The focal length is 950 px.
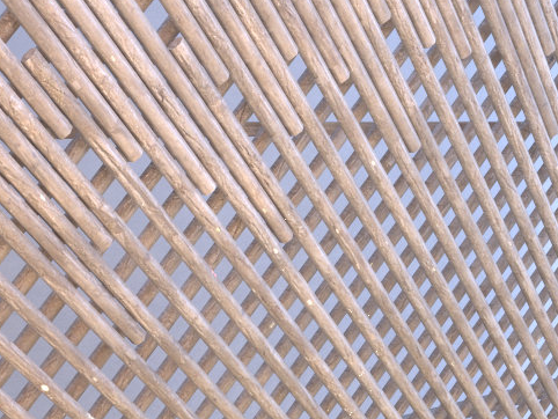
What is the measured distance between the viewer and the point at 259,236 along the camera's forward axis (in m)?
2.10

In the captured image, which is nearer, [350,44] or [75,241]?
[75,241]

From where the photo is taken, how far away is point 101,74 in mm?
1798

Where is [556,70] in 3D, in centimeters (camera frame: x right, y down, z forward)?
(114, -53, 454)

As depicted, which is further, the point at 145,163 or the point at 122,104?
the point at 145,163

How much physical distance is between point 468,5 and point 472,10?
2 cm

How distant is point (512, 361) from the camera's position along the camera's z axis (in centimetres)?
278

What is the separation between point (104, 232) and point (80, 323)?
7.6 inches

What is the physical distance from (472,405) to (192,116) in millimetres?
1267

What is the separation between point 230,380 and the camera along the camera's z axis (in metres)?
2.16

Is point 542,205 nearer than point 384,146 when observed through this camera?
Yes

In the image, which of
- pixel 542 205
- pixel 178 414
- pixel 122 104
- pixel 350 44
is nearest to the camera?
pixel 122 104

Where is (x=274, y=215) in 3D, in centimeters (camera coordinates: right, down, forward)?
(-1, 2, 211)

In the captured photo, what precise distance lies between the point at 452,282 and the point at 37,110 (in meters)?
2.94

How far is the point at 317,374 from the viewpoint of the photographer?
228 centimetres

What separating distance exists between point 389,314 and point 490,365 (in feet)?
1.54

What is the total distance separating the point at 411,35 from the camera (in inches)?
91.3

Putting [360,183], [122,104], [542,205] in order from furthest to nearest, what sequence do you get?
[360,183]
[542,205]
[122,104]

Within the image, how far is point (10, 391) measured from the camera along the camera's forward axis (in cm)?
320

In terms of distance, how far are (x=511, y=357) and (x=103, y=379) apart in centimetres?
135

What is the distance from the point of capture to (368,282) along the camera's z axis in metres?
2.34

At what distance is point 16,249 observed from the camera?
1.72 meters

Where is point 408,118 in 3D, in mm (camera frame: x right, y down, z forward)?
(283, -184, 2355)
